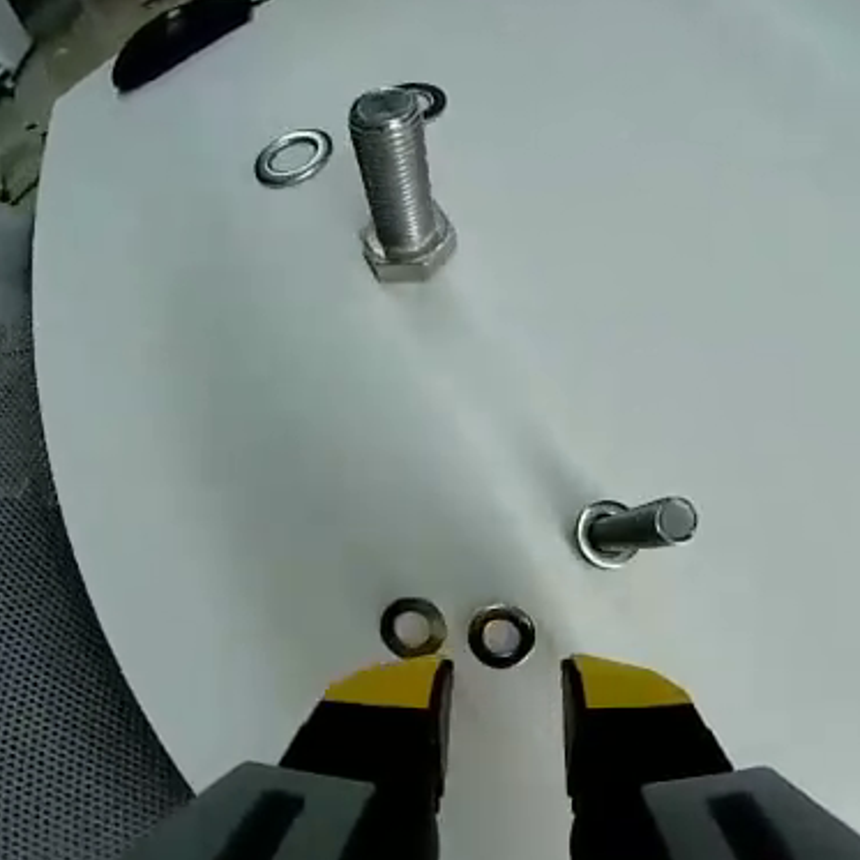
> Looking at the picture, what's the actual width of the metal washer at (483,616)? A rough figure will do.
About 0.02 m
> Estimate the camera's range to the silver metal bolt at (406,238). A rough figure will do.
About 0.14 m
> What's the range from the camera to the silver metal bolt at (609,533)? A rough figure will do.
About 0.12 m
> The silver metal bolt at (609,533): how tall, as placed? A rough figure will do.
About 0.06 m
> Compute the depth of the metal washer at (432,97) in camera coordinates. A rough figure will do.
About 0.18 m
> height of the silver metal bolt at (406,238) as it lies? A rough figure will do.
About 0.07 m
